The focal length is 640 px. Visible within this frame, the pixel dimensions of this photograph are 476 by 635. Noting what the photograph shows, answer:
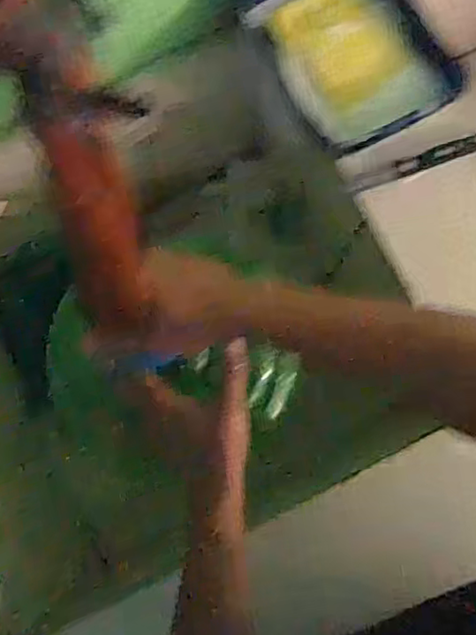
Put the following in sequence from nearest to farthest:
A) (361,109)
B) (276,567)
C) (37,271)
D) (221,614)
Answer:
(221,614) < (361,109) < (276,567) < (37,271)

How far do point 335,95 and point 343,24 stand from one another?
0.245 feet

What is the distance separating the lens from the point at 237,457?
1.733ft

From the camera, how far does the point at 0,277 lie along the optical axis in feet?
2.423

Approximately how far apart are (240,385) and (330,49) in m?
0.341

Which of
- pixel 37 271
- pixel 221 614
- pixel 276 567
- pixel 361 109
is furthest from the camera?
pixel 37 271

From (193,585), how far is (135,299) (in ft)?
0.938

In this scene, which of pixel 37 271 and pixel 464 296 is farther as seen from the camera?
pixel 37 271

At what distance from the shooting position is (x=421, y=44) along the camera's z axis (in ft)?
1.960

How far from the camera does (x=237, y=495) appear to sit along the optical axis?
525 millimetres

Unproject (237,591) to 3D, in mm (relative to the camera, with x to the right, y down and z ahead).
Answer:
(-1, 214, 508)

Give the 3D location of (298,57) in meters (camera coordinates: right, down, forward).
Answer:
(0.060, -0.257, 0.617)

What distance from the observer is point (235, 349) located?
0.553 m

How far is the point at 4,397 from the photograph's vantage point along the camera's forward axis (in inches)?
27.62

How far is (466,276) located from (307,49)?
27.8cm

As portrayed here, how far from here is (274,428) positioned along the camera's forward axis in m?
0.625

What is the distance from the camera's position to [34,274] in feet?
2.512

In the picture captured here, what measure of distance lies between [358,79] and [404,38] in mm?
59

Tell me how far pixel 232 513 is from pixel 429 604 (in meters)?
0.168

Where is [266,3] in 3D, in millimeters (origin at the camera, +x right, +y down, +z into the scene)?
(28, -311, 616)

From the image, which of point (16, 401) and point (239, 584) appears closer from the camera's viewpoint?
point (239, 584)

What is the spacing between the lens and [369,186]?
653 mm
